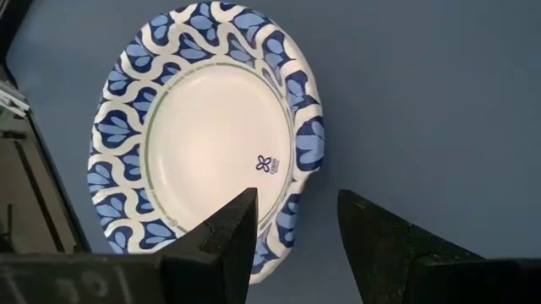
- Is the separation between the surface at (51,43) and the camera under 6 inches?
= no
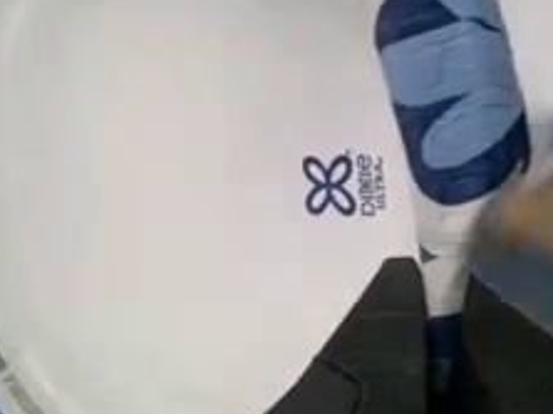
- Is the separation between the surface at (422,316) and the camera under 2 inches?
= no
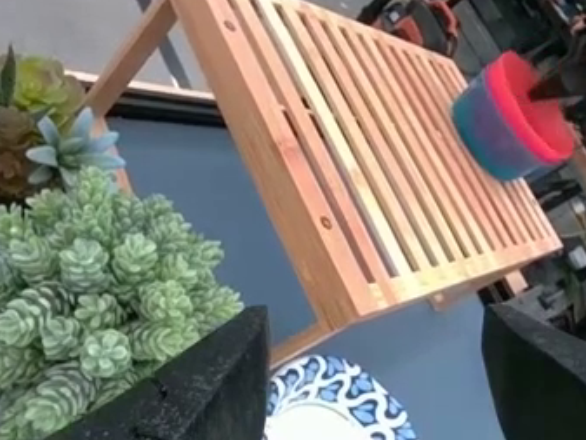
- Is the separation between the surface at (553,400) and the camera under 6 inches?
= yes
